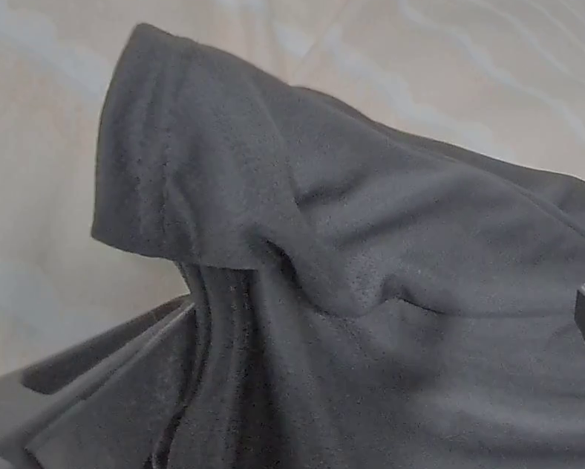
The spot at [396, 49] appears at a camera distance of 8 inches.
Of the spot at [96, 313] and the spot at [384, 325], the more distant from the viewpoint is the spot at [384, 325].
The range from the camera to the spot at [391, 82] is 8 inches.
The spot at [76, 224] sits 5 inches from the camera.
